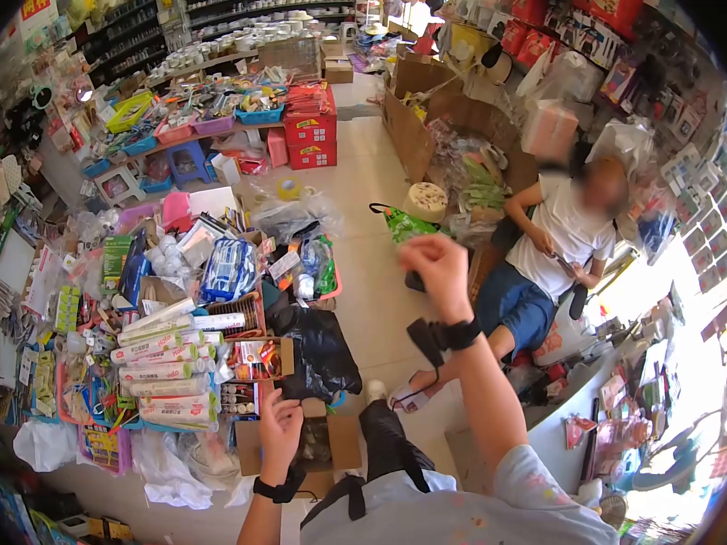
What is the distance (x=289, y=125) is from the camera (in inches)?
68.60

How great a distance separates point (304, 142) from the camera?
187.6 centimetres

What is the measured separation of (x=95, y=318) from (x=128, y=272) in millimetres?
481

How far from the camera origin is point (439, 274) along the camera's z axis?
0.344 m

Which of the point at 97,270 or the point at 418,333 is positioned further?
the point at 97,270

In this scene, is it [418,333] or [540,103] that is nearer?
[418,333]

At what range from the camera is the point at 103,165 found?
1.432m

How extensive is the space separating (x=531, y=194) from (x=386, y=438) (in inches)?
46.97

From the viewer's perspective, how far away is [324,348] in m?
1.139

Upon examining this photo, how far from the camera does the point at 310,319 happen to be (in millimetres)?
1140

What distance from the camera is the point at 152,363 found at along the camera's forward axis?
64.8 centimetres

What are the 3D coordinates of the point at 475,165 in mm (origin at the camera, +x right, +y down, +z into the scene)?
(764, -725, 1692)

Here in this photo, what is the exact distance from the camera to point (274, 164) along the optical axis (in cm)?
203.9

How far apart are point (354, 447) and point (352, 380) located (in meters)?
0.302

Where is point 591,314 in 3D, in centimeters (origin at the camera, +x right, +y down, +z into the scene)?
(141.9, 24.9, 129.3)

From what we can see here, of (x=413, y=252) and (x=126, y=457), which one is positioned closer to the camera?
(x=413, y=252)

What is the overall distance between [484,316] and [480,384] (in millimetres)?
851

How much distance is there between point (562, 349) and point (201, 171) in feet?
9.482

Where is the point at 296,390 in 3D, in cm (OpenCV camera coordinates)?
(-26.0, 46.2, 100.9)

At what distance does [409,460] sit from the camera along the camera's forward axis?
0.525 m

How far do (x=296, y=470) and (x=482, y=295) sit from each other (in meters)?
1.034
